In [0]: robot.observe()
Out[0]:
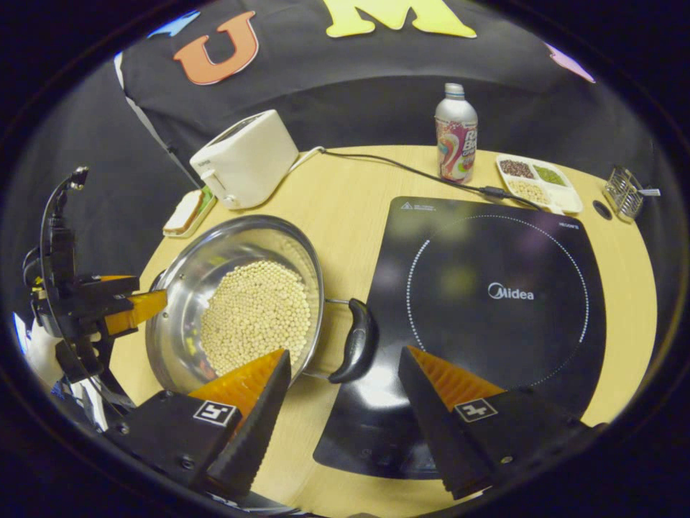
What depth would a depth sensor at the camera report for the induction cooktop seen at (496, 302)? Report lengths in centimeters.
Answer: 18.0
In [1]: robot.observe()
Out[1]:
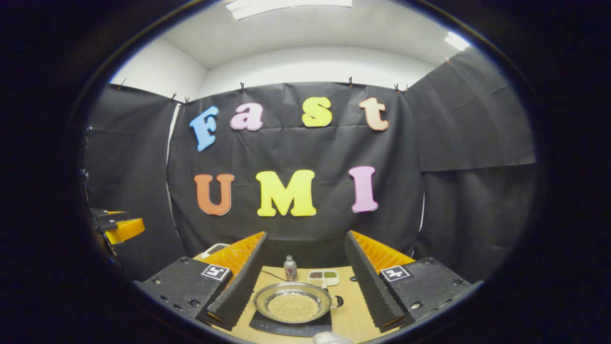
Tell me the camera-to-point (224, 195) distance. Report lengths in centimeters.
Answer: 88.7
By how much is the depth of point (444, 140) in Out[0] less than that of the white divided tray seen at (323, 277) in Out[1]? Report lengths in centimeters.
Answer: 36.9
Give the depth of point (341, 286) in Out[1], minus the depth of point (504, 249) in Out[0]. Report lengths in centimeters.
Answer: 35.5
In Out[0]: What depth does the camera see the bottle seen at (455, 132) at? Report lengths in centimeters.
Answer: 26.5
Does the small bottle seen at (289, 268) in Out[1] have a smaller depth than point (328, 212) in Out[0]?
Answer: no
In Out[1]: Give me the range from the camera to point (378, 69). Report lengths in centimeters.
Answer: 100.8
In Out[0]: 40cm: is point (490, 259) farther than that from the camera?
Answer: no
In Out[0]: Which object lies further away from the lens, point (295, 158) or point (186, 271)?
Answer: point (295, 158)
